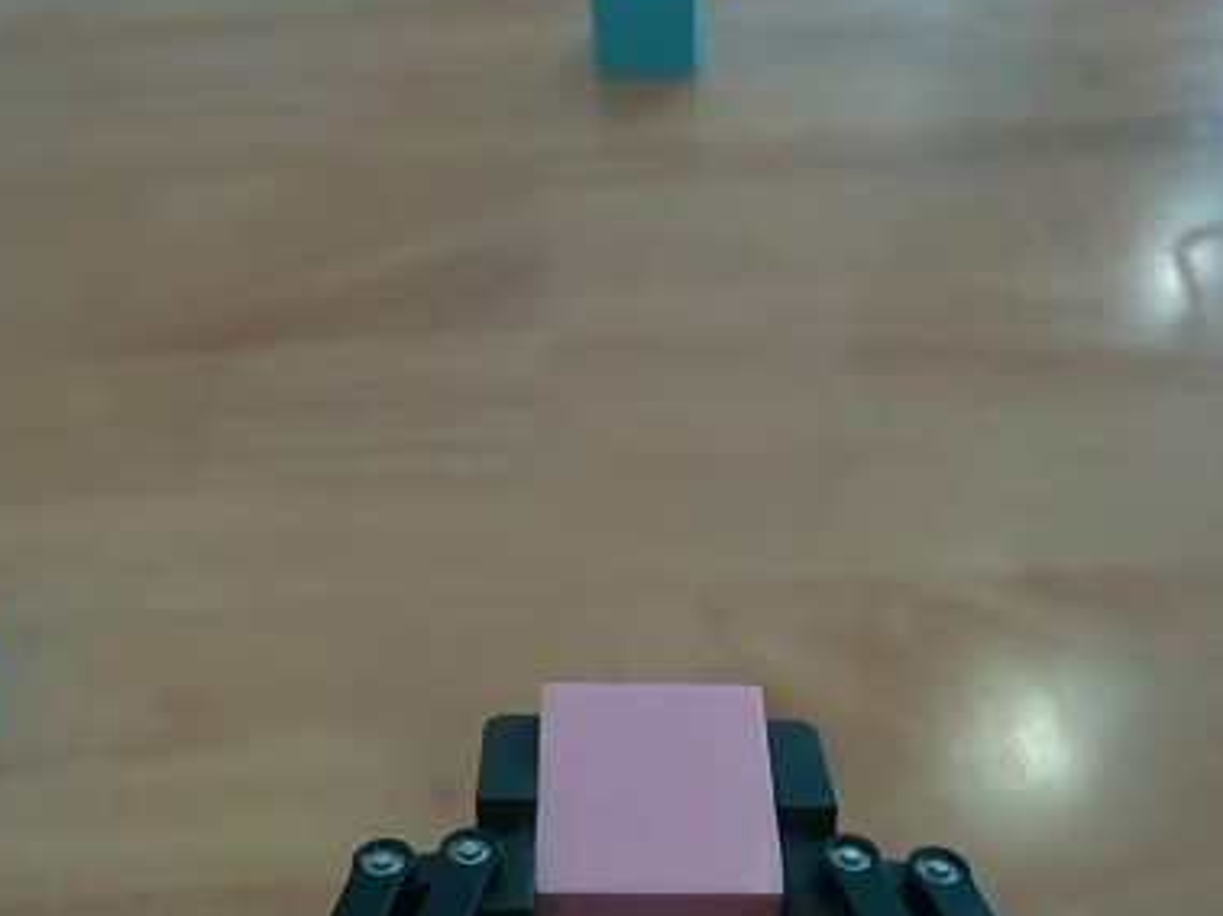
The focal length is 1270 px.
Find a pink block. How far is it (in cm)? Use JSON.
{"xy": [655, 775], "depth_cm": 15.4}
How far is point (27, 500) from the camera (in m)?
0.263
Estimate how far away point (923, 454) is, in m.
0.253
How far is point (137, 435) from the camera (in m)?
0.274
